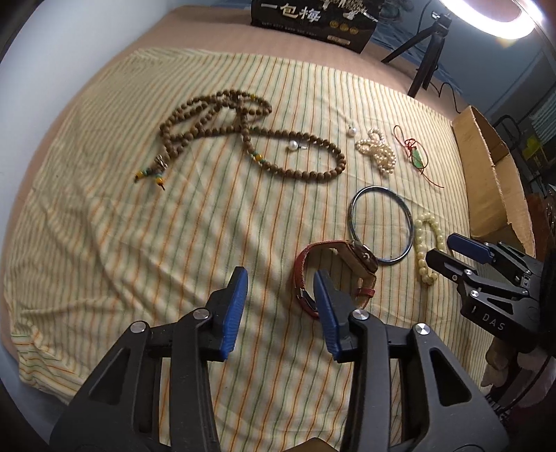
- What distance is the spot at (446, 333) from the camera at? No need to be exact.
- 14 cm.
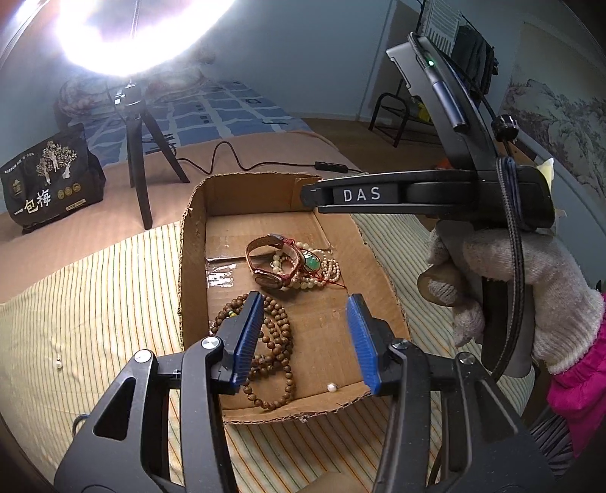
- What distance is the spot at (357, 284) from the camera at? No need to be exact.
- 25 cm.
